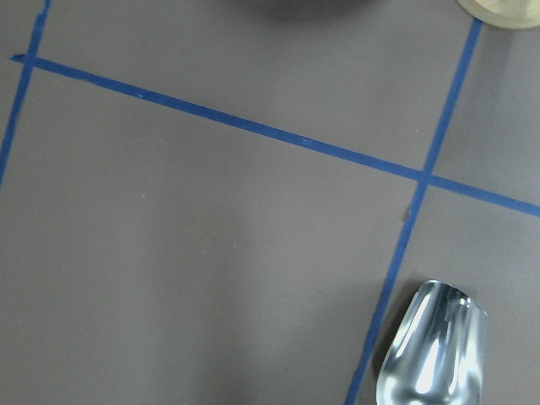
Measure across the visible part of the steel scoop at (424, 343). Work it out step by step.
Actual span ≈ 9.2 cm
Endpoints: (393, 341), (484, 347)
Span in the image = √((484 − 393)² + (347 − 341)²) = 91 px
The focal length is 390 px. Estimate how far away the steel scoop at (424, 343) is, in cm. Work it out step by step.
Distance = focal length × actual span ÷ span in the image = 390 × 9.2 ÷ 91 = 39.4 cm
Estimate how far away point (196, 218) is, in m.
0.38
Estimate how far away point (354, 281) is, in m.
0.39
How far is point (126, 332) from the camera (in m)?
0.39
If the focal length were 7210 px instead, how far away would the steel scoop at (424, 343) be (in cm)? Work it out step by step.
Distance = focal length × actual span ÷ span in the image = 7210 × 9.2 ÷ 91 = 728.9 cm
